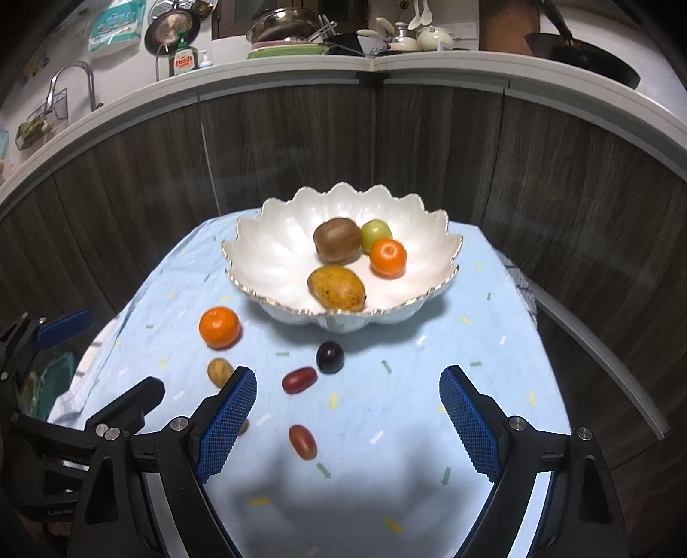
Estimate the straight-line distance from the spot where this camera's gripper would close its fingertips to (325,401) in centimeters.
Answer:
10.8

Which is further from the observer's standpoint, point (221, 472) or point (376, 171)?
point (376, 171)

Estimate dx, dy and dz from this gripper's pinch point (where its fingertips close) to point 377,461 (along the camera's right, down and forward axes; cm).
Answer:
(2.1, 9.1, 4.8)

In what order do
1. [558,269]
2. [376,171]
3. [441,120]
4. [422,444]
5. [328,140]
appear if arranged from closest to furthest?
[422,444], [558,269], [441,120], [328,140], [376,171]

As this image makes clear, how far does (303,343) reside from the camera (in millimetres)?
269

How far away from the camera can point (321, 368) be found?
23.7 centimetres

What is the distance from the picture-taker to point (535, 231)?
0.364m

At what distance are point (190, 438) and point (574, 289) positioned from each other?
506mm

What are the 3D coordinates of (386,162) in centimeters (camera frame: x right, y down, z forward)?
(10.2, -36.5, 64.9)

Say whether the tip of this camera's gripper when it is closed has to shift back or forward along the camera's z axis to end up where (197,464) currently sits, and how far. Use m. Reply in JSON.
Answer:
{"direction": "back", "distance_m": 0.073}

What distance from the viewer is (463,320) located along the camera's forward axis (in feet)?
0.927

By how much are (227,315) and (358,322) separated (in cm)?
13.7

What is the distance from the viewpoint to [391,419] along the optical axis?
20.4 centimetres

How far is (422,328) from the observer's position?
0.909ft

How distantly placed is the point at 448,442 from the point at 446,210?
0.491m

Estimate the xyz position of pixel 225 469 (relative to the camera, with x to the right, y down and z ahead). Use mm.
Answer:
(-100, 141, 165)

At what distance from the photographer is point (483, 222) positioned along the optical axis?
46.3cm

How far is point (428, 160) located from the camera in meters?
0.519

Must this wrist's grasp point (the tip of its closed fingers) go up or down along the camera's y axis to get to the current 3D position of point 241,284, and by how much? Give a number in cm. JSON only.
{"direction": "up", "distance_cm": 4.9}

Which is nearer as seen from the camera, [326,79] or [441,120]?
[441,120]

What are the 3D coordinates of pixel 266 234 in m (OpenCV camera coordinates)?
(-0.118, -0.090, 0.363)

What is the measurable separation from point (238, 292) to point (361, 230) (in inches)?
7.23

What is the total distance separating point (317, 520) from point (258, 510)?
1.76 inches

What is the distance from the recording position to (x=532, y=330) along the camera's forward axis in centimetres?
25.6

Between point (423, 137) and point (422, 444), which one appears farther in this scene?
point (423, 137)

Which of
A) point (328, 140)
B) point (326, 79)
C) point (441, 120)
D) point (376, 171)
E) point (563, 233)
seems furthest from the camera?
point (376, 171)

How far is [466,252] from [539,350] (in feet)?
0.649
